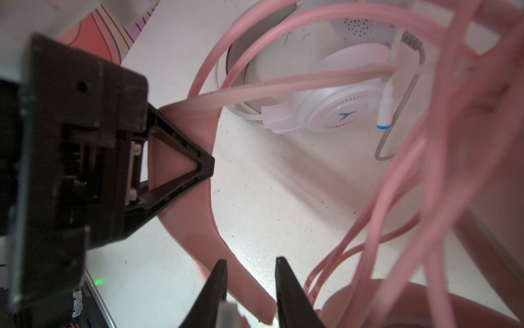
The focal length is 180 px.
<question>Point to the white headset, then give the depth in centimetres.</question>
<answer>(337, 113), 17.7 cm</answer>
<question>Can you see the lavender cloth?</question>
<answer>no</answer>
